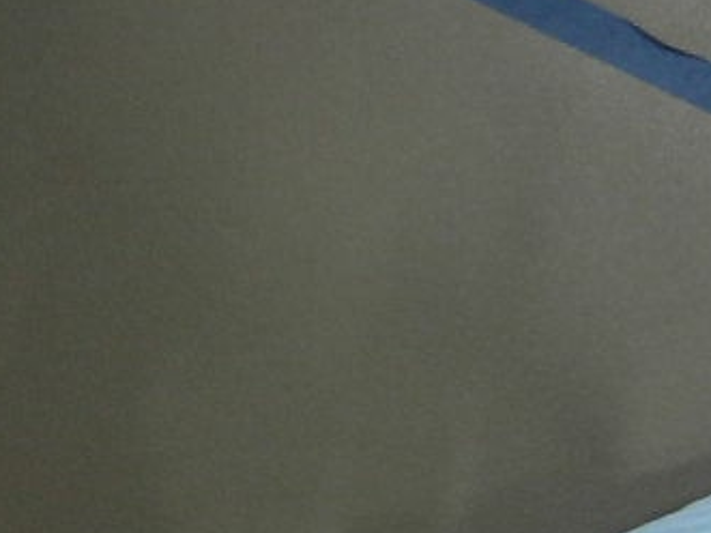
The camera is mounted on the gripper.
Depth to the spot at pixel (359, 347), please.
Roughly 17.5 cm.
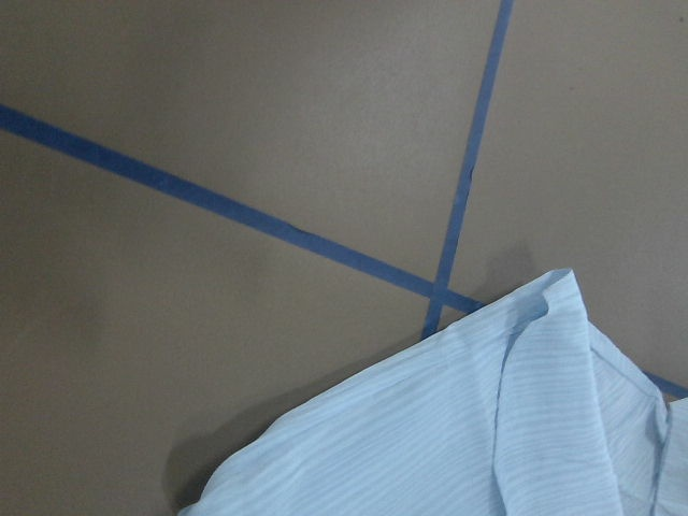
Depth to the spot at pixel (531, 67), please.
Roughly 34.9 cm.
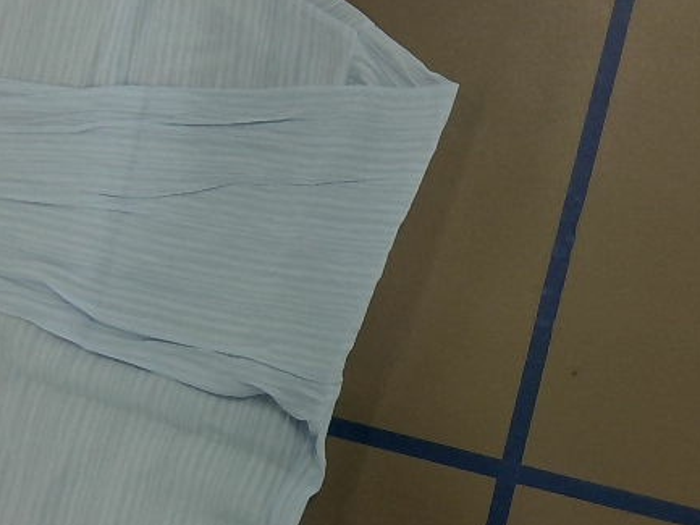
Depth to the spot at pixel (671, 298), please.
Roughly 37.8 cm.
